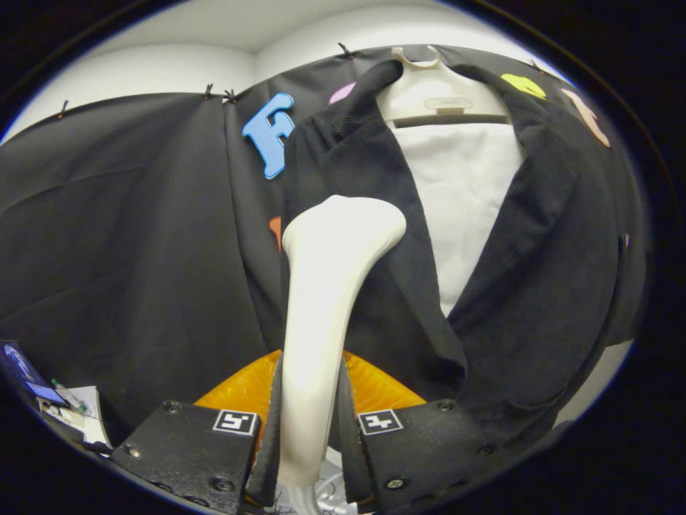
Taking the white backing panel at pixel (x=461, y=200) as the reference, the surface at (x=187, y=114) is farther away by 374 millimetres.
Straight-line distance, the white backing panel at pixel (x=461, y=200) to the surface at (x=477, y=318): 112 millimetres.
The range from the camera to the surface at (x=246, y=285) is 751 millimetres.
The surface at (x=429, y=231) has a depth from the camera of 186 millimetres.
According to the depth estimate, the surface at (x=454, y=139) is 153 millimetres from the camera.
